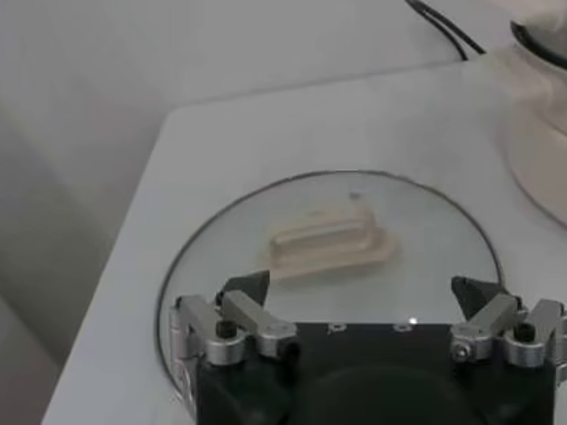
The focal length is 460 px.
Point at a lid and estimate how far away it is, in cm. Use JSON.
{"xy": [365, 241], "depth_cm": 34.3}
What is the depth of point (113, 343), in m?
0.332
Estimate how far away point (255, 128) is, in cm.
56.9
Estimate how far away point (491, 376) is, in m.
0.138
